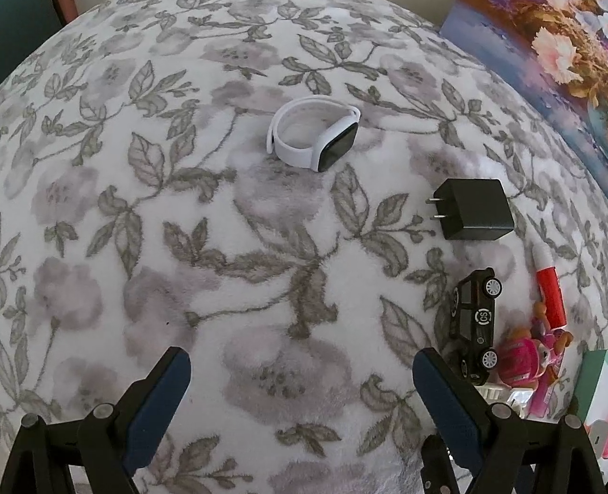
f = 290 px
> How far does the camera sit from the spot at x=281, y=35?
About 243 millimetres from the camera.
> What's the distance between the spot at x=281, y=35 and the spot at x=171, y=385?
I get 311 millimetres.
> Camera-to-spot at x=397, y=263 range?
About 180 millimetres.
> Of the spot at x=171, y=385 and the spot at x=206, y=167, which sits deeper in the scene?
The spot at x=206, y=167 sits farther back.
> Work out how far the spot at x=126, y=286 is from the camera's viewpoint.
The spot at x=126, y=286 sits about 151 millimetres away.
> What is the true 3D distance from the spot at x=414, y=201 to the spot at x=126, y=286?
Around 198 millimetres.
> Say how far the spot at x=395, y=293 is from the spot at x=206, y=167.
The distance is about 147 millimetres.
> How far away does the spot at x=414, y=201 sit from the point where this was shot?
It's 197 millimetres away.
